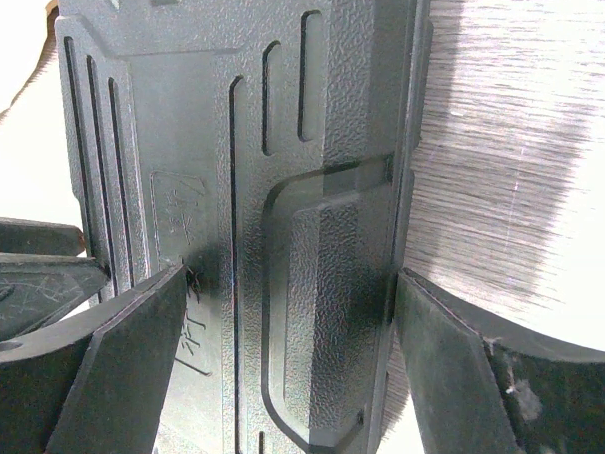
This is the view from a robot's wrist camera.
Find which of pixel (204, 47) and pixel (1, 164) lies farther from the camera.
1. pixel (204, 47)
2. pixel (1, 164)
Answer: 2
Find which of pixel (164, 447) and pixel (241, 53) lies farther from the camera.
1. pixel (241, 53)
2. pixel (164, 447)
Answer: 2
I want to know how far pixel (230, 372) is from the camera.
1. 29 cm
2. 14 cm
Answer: 2
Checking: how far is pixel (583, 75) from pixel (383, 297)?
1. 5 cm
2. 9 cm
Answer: 2
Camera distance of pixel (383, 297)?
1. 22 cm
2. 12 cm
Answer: 2
